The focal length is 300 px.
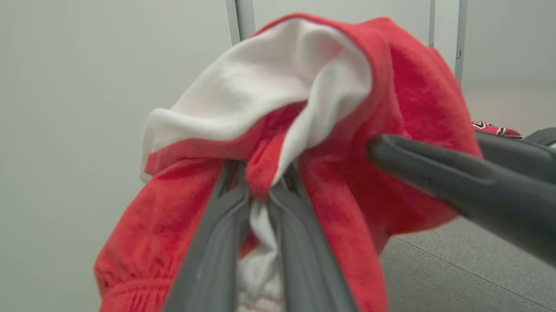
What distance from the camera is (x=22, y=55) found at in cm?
44.9

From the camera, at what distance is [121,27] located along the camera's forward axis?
53.6 cm

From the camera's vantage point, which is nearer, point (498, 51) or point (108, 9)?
point (108, 9)

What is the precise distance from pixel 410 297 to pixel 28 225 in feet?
2.113

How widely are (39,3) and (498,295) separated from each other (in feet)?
2.547

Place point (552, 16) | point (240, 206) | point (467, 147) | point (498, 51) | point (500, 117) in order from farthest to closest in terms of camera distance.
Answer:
point (498, 51)
point (552, 16)
point (500, 117)
point (467, 147)
point (240, 206)

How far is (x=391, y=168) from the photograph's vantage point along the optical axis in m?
0.094

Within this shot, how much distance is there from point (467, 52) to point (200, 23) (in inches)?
45.34

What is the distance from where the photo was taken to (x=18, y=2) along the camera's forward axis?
0.425 meters

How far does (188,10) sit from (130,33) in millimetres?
139

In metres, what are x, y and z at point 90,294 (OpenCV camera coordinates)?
(-0.393, 0.291, 0.624)

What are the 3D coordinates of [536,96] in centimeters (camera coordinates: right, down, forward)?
(79.6, -18.2, 91.1)

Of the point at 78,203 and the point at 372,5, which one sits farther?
the point at 372,5

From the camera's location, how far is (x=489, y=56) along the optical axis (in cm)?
118.5

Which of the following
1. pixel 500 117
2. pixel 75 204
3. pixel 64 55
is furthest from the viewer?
pixel 500 117

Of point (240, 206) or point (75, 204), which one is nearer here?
point (240, 206)

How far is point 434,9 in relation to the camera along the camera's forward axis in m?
1.284

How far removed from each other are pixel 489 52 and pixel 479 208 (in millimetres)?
1424

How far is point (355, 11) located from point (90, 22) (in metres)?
0.816

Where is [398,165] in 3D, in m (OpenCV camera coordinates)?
(0.036, 0.003, 0.092)

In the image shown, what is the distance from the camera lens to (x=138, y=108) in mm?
599

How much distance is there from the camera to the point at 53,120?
0.503m

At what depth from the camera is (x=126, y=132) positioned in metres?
0.595
